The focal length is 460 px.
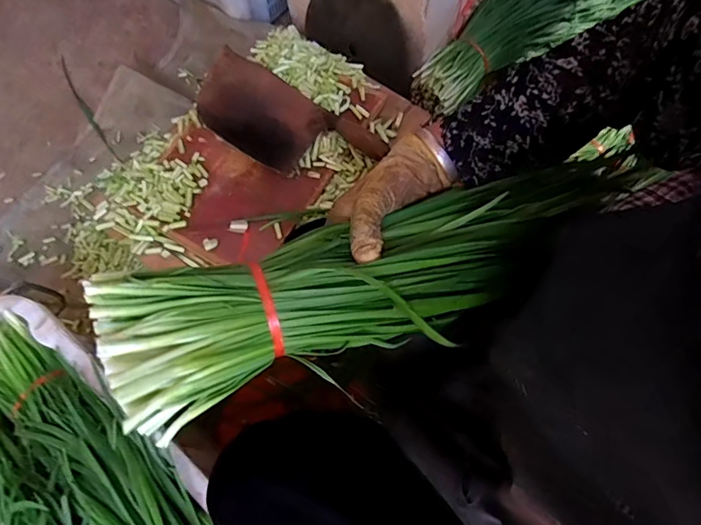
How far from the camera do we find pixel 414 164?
15.35 inches

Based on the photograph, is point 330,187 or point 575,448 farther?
point 330,187

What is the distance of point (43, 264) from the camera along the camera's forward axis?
1.00m

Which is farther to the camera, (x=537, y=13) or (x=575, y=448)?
(x=537, y=13)

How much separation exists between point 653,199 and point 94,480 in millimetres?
571

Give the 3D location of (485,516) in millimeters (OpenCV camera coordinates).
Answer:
(111, 208, 379)

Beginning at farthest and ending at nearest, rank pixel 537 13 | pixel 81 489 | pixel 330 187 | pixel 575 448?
1. pixel 537 13
2. pixel 330 187
3. pixel 81 489
4. pixel 575 448

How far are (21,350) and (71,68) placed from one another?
88.2 centimetres

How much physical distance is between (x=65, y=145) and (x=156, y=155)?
20.54 inches

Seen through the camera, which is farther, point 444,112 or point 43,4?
point 43,4

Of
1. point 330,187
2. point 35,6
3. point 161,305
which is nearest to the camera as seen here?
point 161,305

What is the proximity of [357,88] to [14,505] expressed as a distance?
2.298 ft

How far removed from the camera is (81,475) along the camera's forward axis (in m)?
0.50

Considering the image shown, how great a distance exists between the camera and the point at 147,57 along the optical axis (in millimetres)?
1172

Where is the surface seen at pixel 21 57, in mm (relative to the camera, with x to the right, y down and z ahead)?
(-838, -522, 1179)

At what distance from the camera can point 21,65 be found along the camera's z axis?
3.857ft

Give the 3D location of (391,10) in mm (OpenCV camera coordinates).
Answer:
(79, -479, 877)

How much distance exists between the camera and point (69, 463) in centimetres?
50.4

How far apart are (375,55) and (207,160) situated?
463mm

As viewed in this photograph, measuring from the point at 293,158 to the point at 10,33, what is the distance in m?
1.03

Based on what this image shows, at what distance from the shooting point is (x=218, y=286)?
1.079ft

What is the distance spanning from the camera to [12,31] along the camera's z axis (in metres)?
1.19

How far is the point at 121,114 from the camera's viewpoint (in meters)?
1.11
